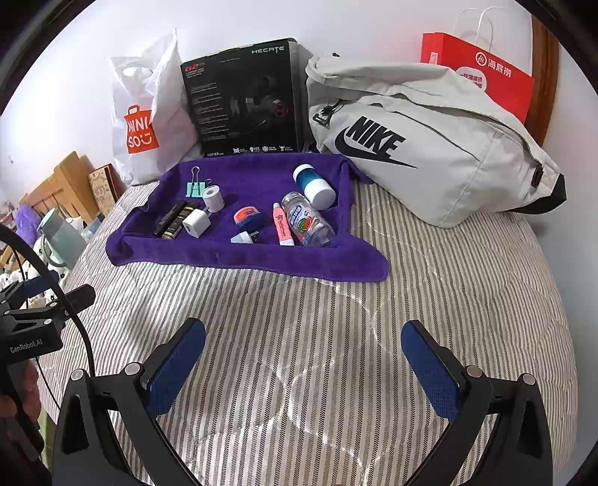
Kindly provide the distance between the purple towel at (209, 254) and the small white plug at (242, 236).
4.4 cm
How far away from the viewer does the small white plug at (242, 236) sit?
26.1 cm
Give me the range from the camera to the grey Nike bag at (430, 150).
22.4 cm
What is the depth value of the orange tin at (246, 214)?
28.8 cm
